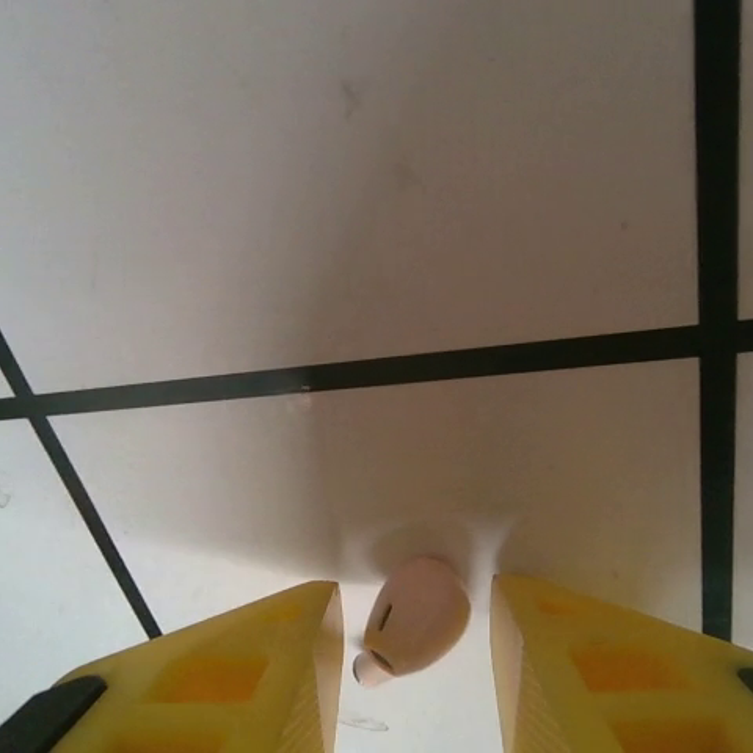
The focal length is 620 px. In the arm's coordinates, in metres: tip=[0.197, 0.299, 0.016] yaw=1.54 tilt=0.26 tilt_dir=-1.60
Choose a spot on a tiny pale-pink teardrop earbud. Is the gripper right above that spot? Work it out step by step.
Tiny pale-pink teardrop earbud: at (421, 611)
Spot straight below the gripper: (414, 611)
Gap right in the image ~ 0.002 m
Gap up in the image ~ 0.003 m
Image right, in the arm's axes = (cos(yaw), sin(yaw)) = (cos(1.54), sin(1.54)) = (0.031, 1.000)
Image up, in the arm's axes = (-sin(yaw), cos(yaw)) = (-1.000, 0.031)
Move = gap right * image right + gap up * image up = 0.002 * (0.031, 1.000) + 0.003 * (-1.000, 0.031) = (-0.003, 0.002) m
New position = tip + move = (0.197, 0.299) + (-0.003, 0.002) = (0.194, 0.301) m
Distance to move = sqrt((-0.003)**2 + 0.002**2) = 0.004 m
Lined up (within 0.02 m)? 0.004 < 0.02, so yes
